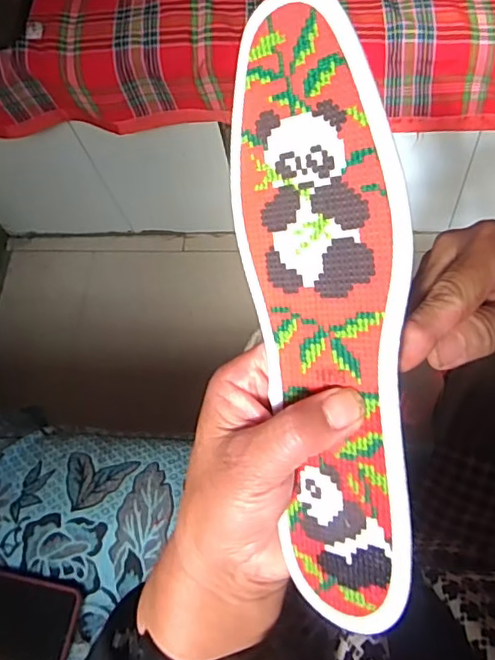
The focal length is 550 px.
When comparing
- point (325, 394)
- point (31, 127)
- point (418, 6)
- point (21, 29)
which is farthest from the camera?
point (31, 127)

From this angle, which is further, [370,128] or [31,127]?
[31,127]

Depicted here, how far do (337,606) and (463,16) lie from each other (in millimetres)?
766

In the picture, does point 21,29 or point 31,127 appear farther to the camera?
point 31,127

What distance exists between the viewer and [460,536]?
19.07 inches

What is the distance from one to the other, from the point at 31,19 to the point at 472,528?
875 mm

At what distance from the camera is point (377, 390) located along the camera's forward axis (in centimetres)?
20.1

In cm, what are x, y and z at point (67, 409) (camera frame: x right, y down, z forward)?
(-39.4, 17.0, 127.5)

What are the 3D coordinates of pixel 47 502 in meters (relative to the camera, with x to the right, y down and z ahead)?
(-0.226, 0.194, 0.671)

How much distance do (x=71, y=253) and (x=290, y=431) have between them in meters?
1.20

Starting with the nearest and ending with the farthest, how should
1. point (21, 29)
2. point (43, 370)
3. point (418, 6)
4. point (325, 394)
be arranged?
point (325, 394) → point (418, 6) → point (21, 29) → point (43, 370)

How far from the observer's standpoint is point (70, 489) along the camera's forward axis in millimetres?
673

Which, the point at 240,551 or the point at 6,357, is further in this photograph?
the point at 6,357

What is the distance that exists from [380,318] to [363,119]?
7.1cm

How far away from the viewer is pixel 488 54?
27.79 inches

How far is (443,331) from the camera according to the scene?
0.700 ft

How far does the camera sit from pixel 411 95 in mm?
764

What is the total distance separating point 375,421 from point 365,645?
0.369ft

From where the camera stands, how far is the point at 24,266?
4.309ft

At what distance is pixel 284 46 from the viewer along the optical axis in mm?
199

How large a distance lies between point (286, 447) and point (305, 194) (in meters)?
0.10

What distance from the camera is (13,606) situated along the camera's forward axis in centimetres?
64.2

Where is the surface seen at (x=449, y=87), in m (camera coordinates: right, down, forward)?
(0.295, -0.355, 0.753)
